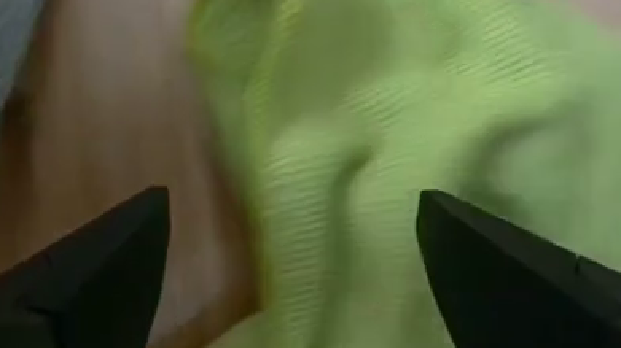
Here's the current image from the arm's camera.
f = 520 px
Horizontal alignment with the lime green towel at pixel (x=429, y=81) requires moving which way, left or right?
Answer: right
how far ahead along the gripper direction is the lime green towel
(in cm) No need to be exact.
Answer: 3
From the wrist camera's point of view, how high or low is the lime green towel relative to the gripper's aim? (in cm) No need to be exact. Positive means down.
Answer: -2
